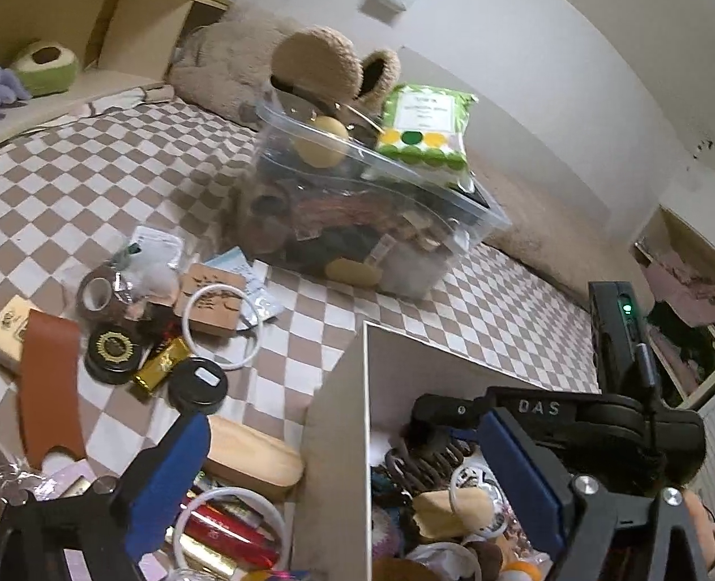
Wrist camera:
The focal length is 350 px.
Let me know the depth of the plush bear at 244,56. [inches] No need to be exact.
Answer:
Looks like 28 inches.
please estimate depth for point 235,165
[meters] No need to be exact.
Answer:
Roughly 0.60 meters from the viewpoint.
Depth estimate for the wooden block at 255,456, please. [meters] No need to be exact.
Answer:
About 0.22 meters from the camera.
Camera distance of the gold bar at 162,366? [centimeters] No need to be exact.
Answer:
The gold bar at 162,366 sits about 25 centimeters away.
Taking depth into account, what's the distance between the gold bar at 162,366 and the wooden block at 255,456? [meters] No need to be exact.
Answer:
0.11 meters or so.
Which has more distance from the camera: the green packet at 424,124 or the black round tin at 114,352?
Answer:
The green packet is the farther one.
